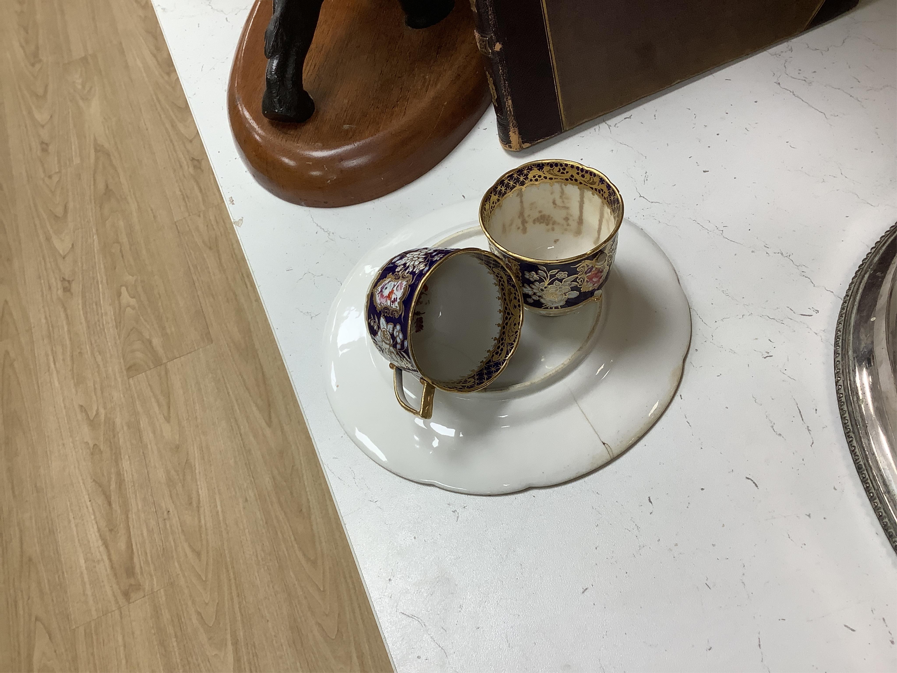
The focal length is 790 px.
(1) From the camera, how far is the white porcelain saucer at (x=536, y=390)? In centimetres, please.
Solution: roughly 45.9 centimetres
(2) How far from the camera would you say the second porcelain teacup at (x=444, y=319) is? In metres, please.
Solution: roughly 0.464 metres
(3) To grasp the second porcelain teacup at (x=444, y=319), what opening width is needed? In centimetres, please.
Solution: roughly 8.9 centimetres
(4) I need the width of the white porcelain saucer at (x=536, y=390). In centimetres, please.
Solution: roughly 21.1 centimetres
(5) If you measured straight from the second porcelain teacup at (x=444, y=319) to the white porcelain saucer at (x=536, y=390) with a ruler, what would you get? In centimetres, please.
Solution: roughly 6.8 centimetres
